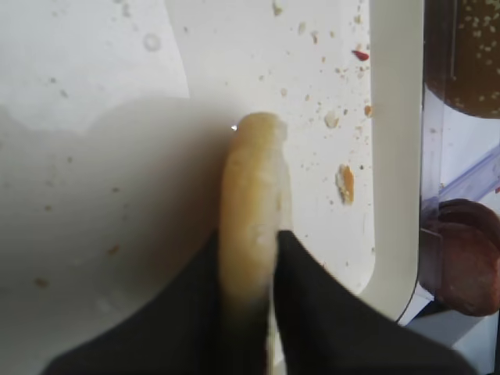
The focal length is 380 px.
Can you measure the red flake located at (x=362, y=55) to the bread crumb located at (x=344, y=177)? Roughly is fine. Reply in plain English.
My estimate is 6 cm.

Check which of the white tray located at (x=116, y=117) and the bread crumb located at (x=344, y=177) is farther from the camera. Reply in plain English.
The bread crumb is more distant.

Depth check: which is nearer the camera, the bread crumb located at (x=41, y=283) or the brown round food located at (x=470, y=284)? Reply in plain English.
That's the bread crumb.

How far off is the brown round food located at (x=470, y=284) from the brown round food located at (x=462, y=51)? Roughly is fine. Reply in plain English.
Estimated: 13 cm.

